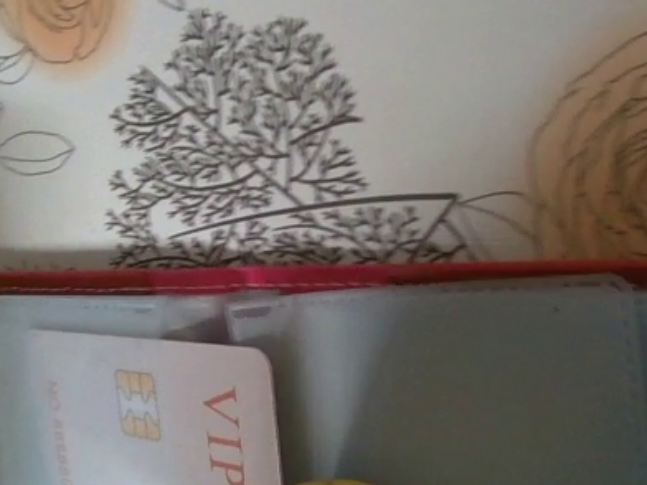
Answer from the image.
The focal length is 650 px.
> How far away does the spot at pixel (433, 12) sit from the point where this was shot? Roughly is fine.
86 mm
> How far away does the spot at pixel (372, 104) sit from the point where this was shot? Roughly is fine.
91 mm
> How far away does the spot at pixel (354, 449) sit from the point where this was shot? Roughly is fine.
97 mm
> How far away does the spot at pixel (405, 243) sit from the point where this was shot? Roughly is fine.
92 mm
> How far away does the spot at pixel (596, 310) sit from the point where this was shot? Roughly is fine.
78 mm
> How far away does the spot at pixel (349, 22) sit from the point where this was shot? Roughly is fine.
91 mm
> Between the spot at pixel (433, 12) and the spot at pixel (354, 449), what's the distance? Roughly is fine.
64 mm
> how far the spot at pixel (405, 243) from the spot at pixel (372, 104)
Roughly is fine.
20 mm
